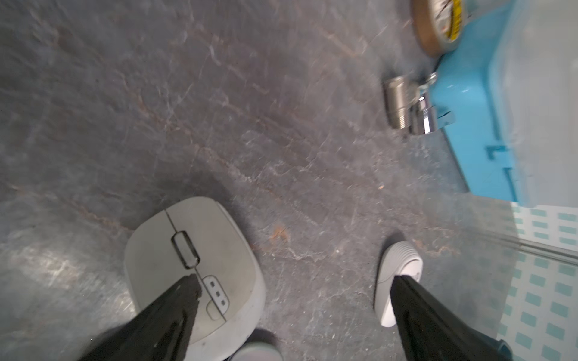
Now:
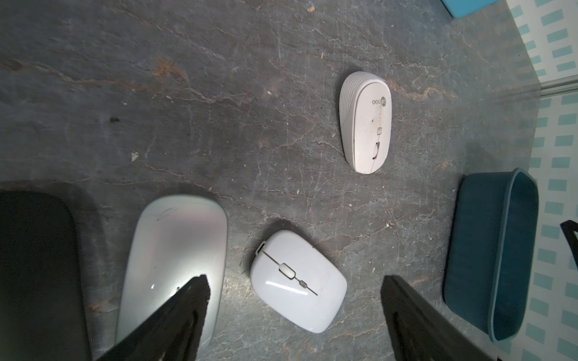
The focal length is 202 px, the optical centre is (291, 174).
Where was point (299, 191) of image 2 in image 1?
[334, 336]
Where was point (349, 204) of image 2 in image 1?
[366, 348]
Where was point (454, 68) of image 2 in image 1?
[462, 230]
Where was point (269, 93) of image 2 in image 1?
[337, 251]
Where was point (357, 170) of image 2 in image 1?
[382, 324]
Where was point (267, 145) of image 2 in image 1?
[324, 294]
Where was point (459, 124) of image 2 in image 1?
[458, 277]
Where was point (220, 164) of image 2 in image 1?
[288, 311]
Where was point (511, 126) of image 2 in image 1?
[494, 278]
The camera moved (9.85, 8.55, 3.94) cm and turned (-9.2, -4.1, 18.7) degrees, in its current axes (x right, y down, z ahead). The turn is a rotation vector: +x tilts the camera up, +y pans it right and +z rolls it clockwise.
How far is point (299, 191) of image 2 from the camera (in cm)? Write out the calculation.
Match in image 1: (334, 336)
Lens distortion: small, but non-square pixels can throw off triangulation
Estimated depth ≈ 19.3 cm
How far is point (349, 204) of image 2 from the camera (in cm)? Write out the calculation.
Match in image 1: (366, 348)
Lens distortion: small, but non-square pixels can throw off triangulation
Estimated depth ≈ 22.5 cm
